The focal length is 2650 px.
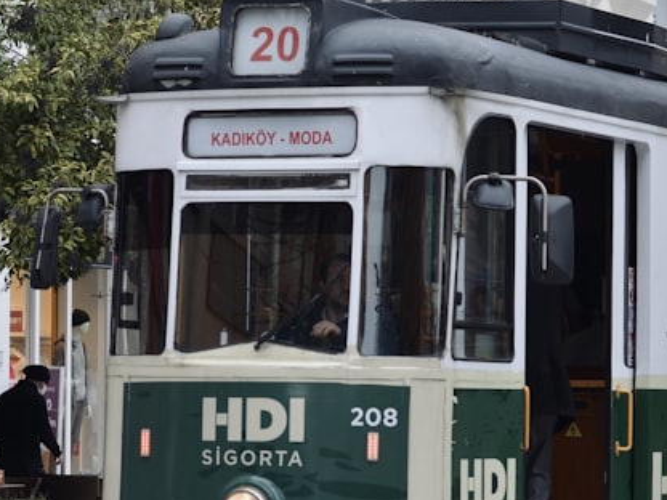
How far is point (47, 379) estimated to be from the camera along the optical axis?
76.0ft

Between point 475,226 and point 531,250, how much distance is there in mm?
293

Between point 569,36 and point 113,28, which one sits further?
point 113,28

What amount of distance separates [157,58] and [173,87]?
0.22 metres

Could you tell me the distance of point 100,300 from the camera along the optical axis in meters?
31.1

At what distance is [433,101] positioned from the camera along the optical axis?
38.6 feet

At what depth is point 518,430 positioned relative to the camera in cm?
1223

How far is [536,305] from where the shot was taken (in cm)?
1268

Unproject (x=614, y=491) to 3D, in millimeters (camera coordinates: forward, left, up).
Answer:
(12929, -1370, -1175)

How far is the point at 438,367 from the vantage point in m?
11.6

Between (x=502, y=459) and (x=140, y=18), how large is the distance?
7849mm

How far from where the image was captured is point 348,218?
11.6 m

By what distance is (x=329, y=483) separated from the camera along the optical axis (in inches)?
451

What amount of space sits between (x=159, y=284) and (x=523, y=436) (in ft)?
6.05

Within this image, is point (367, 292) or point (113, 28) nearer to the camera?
point (367, 292)

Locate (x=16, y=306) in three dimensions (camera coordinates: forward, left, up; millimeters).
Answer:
(28473, 3420, -615)

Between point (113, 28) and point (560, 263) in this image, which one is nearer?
point (560, 263)

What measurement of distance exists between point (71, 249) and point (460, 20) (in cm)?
544

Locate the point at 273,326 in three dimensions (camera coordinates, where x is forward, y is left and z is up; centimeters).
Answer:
(1171, 27, -34)

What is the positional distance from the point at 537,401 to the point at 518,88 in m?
1.56

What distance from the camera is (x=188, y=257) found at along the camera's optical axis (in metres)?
11.9
